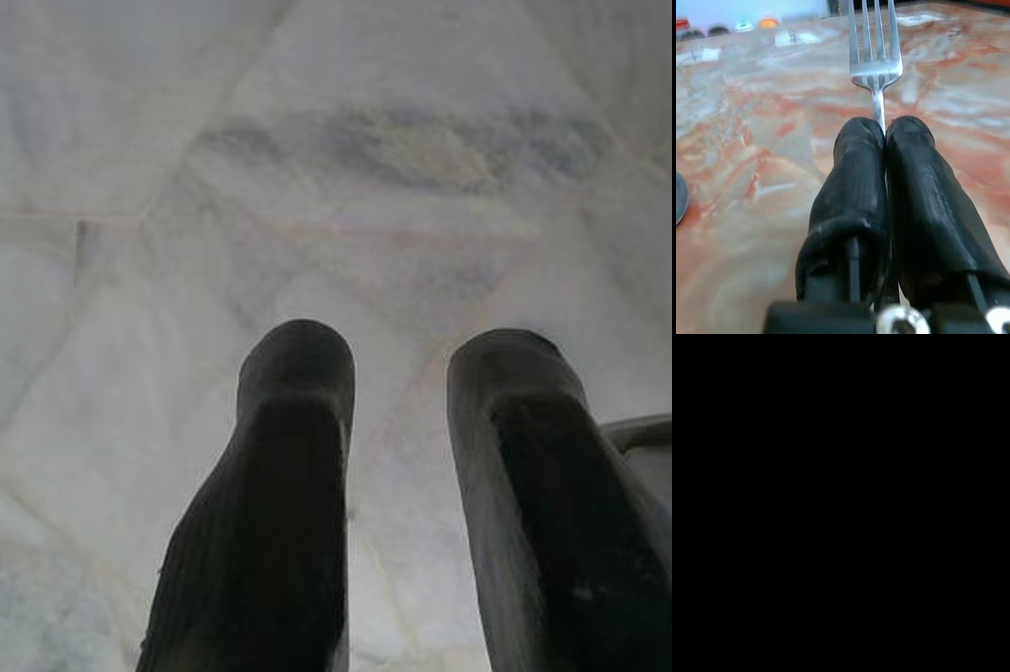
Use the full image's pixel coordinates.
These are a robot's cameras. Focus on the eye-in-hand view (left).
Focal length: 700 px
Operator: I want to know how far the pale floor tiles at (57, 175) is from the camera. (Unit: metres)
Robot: 0.651m
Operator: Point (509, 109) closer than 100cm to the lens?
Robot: Yep
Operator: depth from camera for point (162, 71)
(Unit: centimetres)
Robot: 62.8cm
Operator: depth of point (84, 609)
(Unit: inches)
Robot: 26.1in
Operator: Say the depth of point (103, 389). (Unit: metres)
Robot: 0.653m
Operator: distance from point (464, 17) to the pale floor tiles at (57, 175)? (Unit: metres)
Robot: 0.395m
